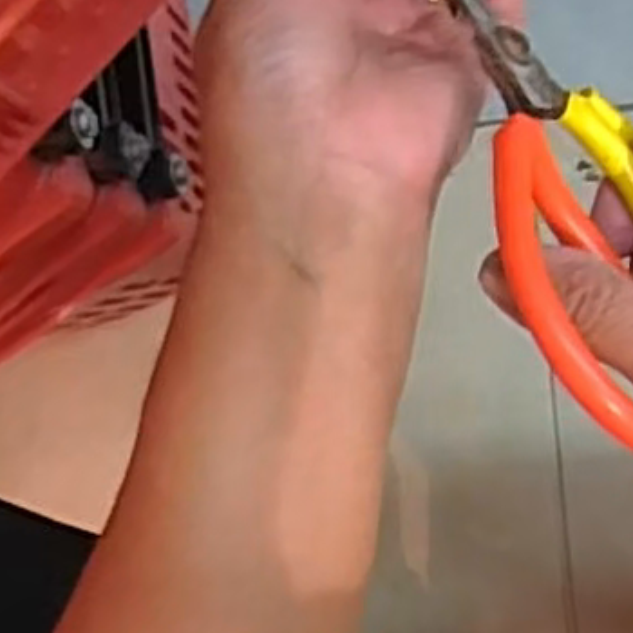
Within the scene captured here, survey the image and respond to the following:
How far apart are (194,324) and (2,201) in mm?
112

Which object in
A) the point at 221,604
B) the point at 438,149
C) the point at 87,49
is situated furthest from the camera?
the point at 87,49

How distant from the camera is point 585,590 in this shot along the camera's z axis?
791 mm

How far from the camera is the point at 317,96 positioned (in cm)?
32.3

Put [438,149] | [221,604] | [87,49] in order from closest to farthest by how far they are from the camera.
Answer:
[221,604]
[438,149]
[87,49]

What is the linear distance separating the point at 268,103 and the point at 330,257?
4.1cm

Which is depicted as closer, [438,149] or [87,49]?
[438,149]

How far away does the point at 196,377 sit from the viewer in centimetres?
32.1

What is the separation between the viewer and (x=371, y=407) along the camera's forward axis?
325 mm

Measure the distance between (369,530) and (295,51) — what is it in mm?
123

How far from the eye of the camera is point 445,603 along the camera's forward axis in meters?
0.81

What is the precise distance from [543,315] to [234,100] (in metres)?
0.10

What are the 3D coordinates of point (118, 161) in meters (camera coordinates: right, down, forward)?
(-0.067, -0.053, 0.446)

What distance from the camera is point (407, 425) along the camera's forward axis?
817 mm

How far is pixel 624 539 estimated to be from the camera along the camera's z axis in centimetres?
79.0

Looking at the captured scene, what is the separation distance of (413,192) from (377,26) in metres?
0.07

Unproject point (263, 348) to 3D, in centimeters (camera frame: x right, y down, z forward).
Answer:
(-1.3, 0.8, 31.9)

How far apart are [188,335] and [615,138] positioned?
0.13 m

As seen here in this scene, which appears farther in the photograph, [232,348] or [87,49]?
[87,49]

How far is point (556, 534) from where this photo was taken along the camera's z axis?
0.80 meters

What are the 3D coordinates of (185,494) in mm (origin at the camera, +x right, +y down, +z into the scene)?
(-32, 45, 314)

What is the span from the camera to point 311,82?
32.3cm
